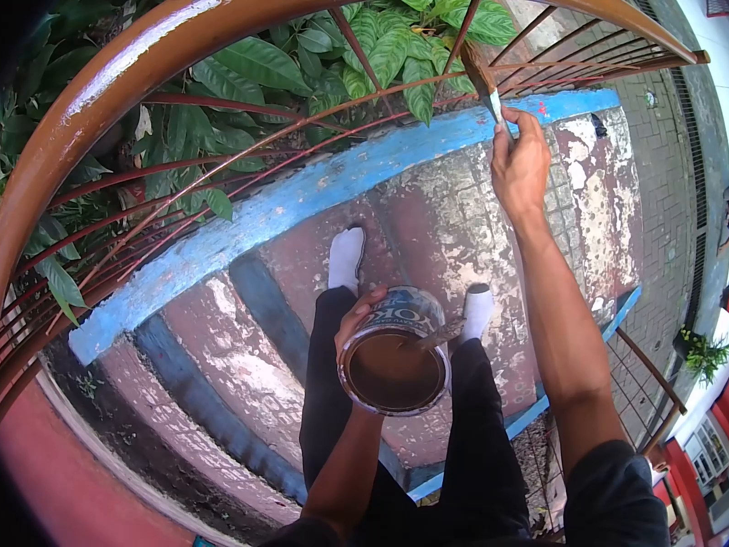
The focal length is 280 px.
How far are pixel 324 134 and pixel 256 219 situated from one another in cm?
29.9

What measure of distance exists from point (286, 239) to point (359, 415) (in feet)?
1.954

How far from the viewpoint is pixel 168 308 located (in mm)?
758

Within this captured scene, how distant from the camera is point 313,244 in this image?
32.31 inches

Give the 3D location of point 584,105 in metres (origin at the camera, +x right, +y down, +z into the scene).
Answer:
(1.076, -0.855, 0.879)

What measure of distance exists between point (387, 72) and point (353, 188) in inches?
12.62

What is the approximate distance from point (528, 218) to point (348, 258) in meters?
0.513

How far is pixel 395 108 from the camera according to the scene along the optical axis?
2.850 ft

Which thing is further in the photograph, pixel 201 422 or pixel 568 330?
pixel 201 422

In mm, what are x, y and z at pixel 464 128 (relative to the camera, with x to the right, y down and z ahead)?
(305, -459, 757)

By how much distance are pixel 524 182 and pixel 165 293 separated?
0.869 m

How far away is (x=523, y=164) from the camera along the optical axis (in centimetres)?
27.1

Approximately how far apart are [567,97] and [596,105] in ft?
1.082

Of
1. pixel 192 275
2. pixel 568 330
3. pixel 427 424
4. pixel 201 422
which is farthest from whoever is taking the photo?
pixel 427 424

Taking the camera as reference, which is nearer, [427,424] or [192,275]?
[192,275]

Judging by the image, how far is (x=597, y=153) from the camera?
1012mm

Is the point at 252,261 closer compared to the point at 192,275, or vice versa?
the point at 192,275

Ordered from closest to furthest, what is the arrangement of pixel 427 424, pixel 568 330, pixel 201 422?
pixel 568 330 < pixel 201 422 < pixel 427 424

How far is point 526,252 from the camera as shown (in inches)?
11.57

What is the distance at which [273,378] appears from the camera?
799 millimetres

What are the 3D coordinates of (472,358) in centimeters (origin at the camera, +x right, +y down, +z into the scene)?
(33.1, 26.5, 79.3)

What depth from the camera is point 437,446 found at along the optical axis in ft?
3.628

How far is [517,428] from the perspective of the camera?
1190 millimetres
